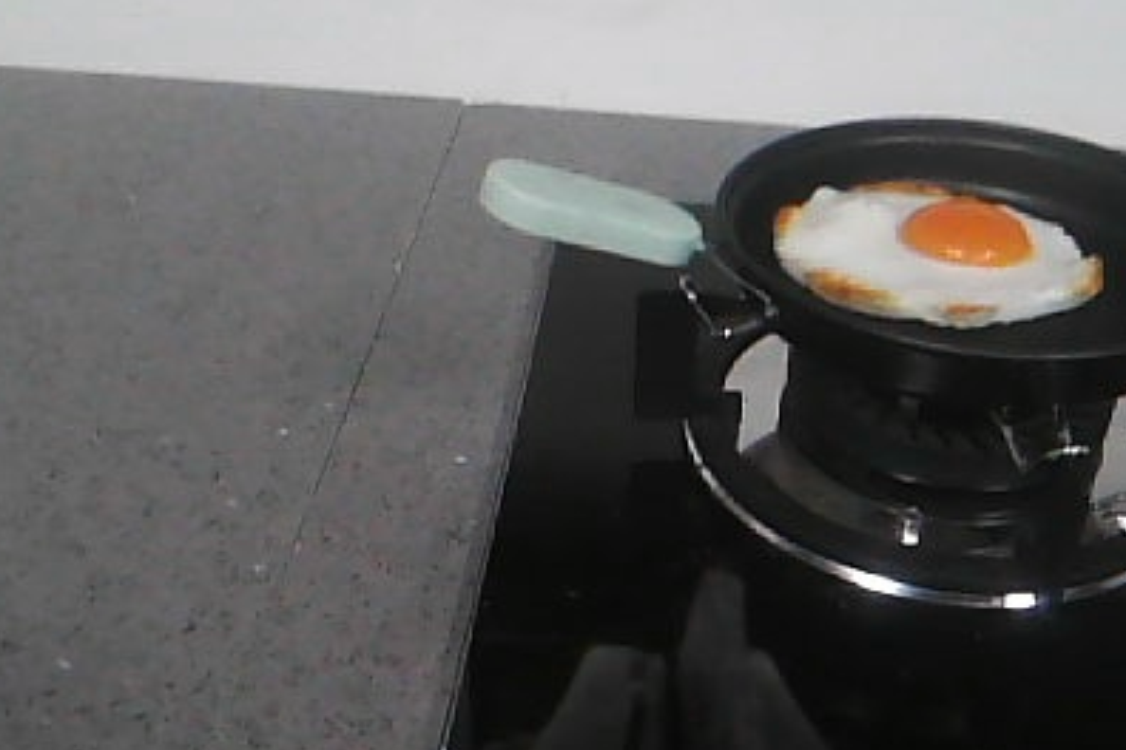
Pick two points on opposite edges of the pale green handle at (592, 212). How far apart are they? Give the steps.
True size ≈ 6.4 cm
Edge pixels: (481, 185), (702, 240)
Apparent size = √((702 − 481)² + (240 − 185)²) = 228 px
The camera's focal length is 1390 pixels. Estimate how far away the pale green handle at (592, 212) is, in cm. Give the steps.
Depth = focal length × true size / apparent size = 1390 × 6.4 / 228 = 39.0 cm
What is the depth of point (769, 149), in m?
0.48
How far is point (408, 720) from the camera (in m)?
0.38
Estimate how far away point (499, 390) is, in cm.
50.1
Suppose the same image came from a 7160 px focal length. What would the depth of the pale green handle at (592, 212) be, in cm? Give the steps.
Depth = focal length × true size / apparent size = 7160 × 6.4 / 228 = 201.0 cm
